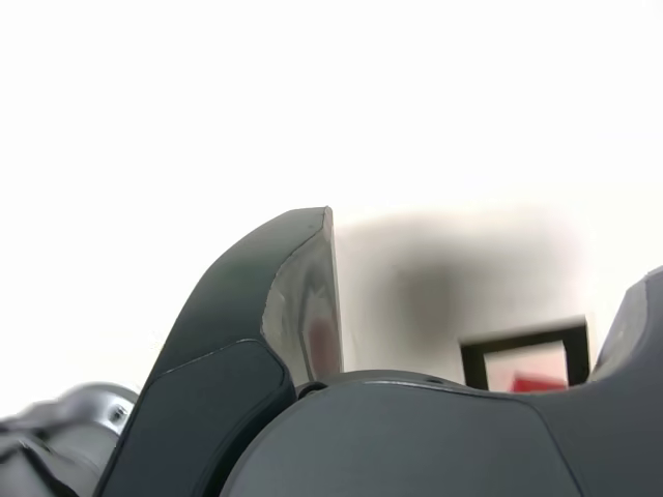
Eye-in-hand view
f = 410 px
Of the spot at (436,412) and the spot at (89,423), the spot at (89,423) is lower.
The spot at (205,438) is 24.4 centimeters above the tabletop.
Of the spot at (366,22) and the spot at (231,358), the spot at (366,22) is lower.
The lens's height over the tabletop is 29.6 centimeters.
